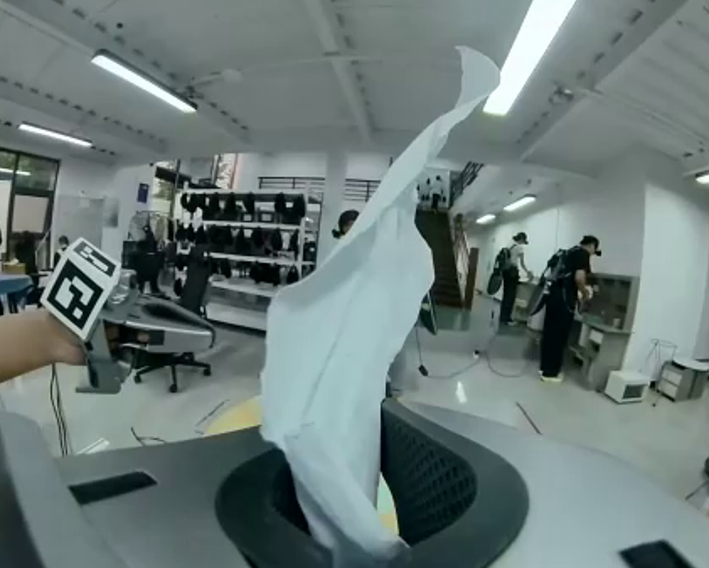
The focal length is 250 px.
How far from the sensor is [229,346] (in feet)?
9.23

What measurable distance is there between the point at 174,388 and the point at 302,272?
6.236 feet

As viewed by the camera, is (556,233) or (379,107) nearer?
(379,107)

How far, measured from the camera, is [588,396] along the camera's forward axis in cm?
188.8

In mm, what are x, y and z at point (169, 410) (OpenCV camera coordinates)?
(-1354, 908, 1573)

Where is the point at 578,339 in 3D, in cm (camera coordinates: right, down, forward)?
(305.8, 81.3, 271.1)

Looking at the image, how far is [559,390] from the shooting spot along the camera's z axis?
6.911 feet

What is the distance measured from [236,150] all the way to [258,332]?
108.61 inches

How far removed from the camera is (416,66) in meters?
1.72

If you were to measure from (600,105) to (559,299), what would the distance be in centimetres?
200.3

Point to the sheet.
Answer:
[357,331]

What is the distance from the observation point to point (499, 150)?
2.73 m

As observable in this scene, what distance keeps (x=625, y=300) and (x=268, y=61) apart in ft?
14.34

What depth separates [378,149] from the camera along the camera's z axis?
312.5 centimetres

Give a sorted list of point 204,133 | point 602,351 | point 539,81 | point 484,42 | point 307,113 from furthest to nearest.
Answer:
1. point 204,133
2. point 307,113
3. point 602,351
4. point 539,81
5. point 484,42

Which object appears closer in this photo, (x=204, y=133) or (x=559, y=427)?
(x=559, y=427)

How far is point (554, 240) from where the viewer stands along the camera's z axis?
3.50 m

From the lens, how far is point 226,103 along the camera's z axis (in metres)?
2.60
